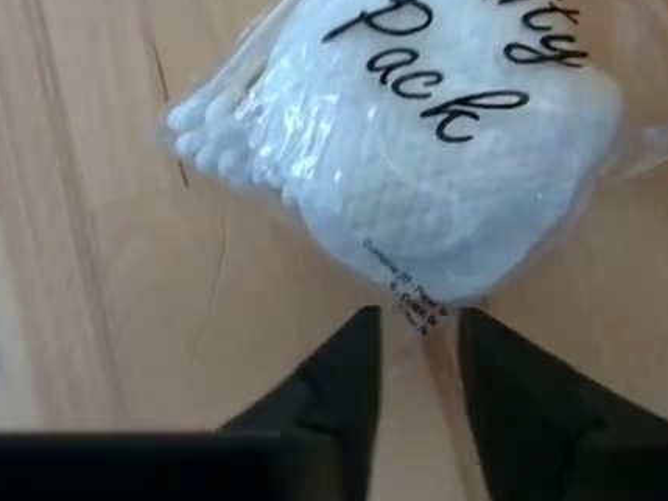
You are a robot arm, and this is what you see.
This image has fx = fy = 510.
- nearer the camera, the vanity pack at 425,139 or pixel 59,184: the vanity pack at 425,139
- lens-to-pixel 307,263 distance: 12.7 cm
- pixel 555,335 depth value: 11.9 cm
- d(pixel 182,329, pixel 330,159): 6.7 cm
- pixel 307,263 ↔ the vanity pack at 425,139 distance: 5.1 cm
